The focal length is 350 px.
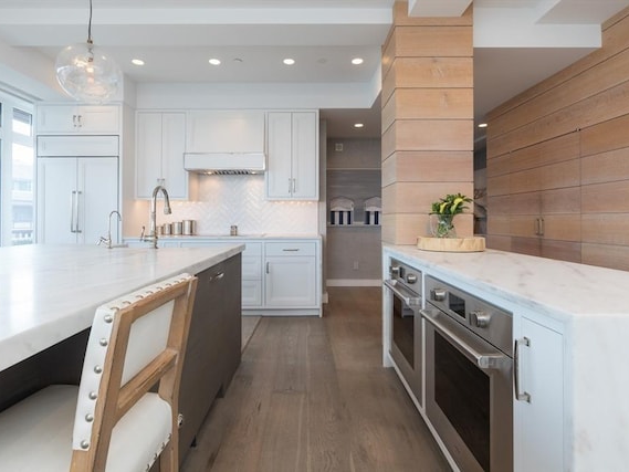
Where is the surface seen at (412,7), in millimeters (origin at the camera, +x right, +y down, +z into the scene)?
(669, -1562, 2414)

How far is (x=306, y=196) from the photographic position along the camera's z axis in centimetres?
426

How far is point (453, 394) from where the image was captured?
138 centimetres

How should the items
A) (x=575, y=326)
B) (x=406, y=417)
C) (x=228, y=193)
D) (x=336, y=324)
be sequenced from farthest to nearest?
(x=228, y=193), (x=336, y=324), (x=406, y=417), (x=575, y=326)

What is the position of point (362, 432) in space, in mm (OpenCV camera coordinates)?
(242, 1012, 1810)

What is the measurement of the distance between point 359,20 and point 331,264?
391 centimetres

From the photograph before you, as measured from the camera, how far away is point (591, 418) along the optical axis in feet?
2.46

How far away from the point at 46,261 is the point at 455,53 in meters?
2.79

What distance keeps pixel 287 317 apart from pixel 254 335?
0.74m

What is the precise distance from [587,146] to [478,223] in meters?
3.82

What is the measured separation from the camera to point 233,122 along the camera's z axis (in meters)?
4.19

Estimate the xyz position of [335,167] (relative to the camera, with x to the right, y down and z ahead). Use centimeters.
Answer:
(34, -114, 583)

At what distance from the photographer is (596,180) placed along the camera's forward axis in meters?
2.91

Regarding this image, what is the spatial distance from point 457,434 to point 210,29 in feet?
10.1

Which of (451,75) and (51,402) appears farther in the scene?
(451,75)

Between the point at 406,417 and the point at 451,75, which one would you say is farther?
the point at 451,75

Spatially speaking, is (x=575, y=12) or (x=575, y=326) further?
(x=575, y=12)

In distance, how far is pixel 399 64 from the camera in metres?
2.51

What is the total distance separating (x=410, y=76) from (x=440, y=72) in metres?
0.22

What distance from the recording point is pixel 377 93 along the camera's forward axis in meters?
3.70

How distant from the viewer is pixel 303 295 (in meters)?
4.06

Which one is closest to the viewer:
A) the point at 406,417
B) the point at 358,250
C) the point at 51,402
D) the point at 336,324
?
the point at 51,402

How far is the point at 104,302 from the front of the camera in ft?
2.60
